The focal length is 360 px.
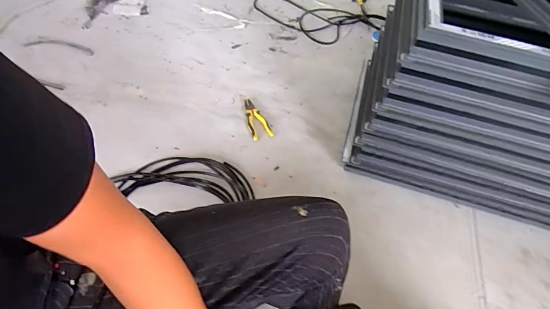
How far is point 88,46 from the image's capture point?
1.383m

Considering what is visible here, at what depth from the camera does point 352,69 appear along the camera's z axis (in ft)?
4.629

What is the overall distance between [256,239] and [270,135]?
0.800 meters

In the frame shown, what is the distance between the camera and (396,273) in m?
1.005

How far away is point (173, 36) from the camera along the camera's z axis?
1484mm

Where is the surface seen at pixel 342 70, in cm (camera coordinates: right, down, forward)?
(26.7, -33.1, 142.3)

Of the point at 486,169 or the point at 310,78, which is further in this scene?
the point at 310,78

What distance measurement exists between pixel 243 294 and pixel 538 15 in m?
1.257

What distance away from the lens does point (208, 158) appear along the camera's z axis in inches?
45.39

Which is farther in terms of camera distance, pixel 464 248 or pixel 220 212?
pixel 464 248

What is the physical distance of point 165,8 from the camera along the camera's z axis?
157.4cm

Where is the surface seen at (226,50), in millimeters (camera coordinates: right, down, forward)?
(-201, -431, 1495)

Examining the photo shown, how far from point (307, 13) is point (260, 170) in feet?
3.004

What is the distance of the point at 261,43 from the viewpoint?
4.991 feet

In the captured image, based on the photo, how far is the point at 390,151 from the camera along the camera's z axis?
1.066 meters

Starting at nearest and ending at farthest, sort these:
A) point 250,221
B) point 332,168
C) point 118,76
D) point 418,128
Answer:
1. point 250,221
2. point 418,128
3. point 332,168
4. point 118,76

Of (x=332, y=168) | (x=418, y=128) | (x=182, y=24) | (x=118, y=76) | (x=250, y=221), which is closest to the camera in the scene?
(x=250, y=221)

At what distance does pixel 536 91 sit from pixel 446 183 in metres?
0.368

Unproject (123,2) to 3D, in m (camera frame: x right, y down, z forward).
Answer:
(-0.650, -0.653, 1.547)

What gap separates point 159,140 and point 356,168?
2.103ft

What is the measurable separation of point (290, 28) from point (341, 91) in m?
0.469

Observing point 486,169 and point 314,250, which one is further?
point 486,169

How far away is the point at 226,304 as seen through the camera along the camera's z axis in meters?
0.473
